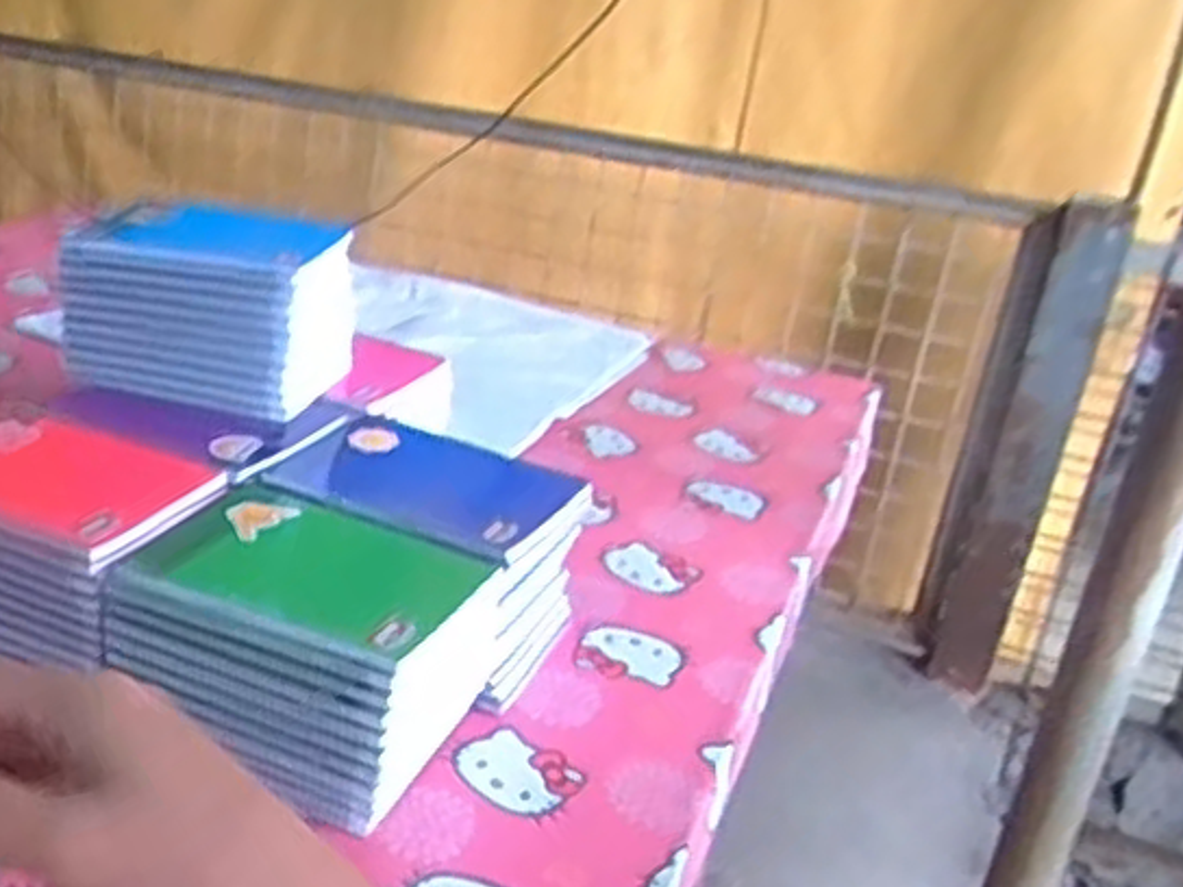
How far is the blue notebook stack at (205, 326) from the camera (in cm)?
106.5
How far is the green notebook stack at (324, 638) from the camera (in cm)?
84.4
